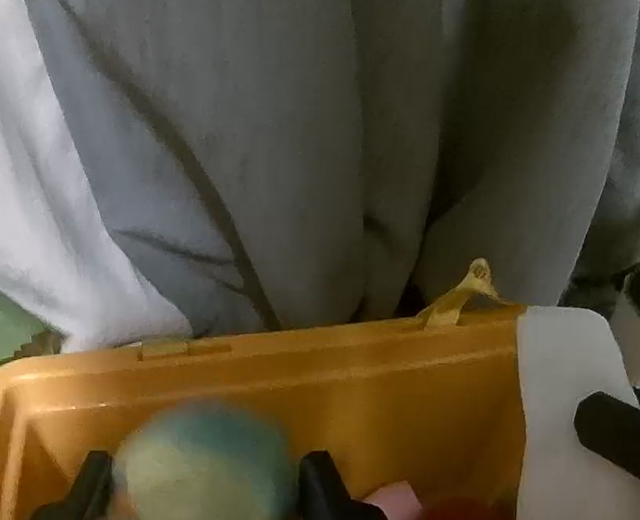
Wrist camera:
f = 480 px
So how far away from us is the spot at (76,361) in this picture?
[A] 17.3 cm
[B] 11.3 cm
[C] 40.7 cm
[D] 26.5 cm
A
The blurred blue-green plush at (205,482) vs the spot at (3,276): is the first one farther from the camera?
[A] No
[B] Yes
A
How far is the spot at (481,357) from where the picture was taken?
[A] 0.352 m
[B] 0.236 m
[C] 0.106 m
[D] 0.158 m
B
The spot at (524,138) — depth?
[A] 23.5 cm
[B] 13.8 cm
A
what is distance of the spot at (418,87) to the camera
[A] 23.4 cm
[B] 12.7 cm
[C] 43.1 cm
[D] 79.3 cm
A
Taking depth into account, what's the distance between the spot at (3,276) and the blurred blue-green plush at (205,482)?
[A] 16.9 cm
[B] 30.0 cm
A
